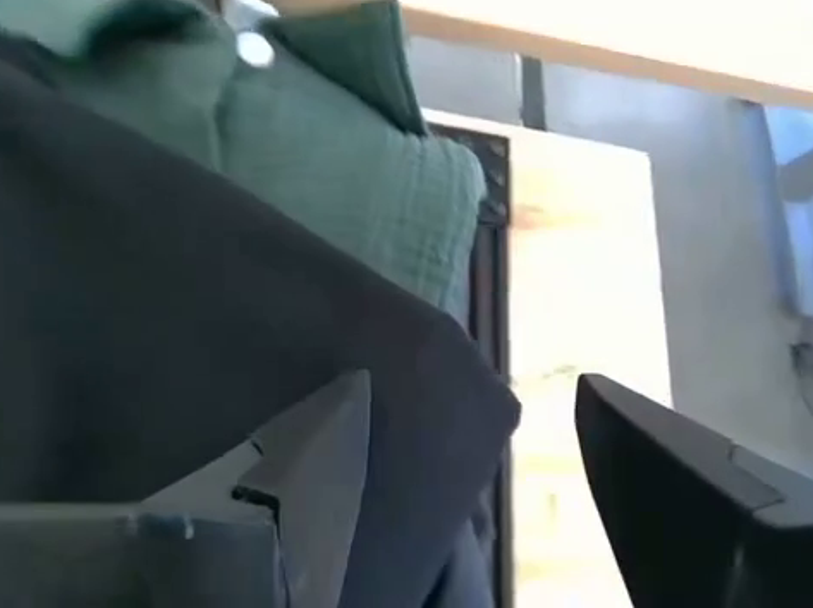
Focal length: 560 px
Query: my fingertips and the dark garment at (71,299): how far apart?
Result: 98 mm
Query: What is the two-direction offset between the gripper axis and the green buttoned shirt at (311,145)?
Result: 45 mm left, 40 mm up
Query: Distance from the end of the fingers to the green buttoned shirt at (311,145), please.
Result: 108 mm
